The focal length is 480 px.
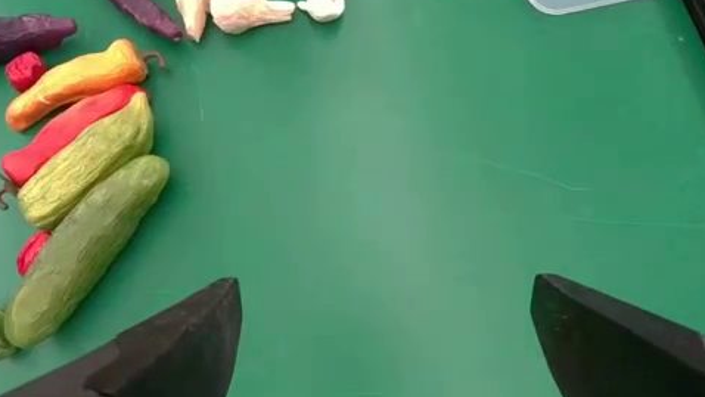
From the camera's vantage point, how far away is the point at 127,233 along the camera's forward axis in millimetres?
352

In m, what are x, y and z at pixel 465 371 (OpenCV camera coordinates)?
(0.080, 0.124, 0.339)

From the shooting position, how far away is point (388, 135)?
0.40 metres

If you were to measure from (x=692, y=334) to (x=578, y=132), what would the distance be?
35.6cm

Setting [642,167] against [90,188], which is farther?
[642,167]

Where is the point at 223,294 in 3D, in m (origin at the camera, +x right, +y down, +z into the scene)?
(-0.026, 0.019, 0.093)

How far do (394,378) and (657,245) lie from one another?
223mm

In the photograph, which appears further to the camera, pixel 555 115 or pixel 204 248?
pixel 555 115

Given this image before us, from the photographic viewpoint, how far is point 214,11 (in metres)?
0.40

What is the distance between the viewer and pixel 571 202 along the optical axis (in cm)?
37.9

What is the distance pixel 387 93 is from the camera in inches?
16.14

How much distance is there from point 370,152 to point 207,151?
0.445ft

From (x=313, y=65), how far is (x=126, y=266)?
0.747 ft

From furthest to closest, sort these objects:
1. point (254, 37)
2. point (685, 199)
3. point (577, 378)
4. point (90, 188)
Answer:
point (254, 37) → point (685, 199) → point (90, 188) → point (577, 378)

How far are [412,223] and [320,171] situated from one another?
0.276 feet

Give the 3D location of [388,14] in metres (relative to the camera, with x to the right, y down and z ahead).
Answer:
(0.031, -0.164, 0.435)

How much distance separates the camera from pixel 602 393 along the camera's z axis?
0.08 m

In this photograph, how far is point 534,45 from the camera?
0.42m

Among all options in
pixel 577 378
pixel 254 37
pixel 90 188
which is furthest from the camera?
pixel 254 37

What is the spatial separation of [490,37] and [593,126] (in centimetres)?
11.5

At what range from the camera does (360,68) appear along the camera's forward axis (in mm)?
418

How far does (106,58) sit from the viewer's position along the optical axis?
0.38 metres

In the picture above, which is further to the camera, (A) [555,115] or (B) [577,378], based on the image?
(A) [555,115]
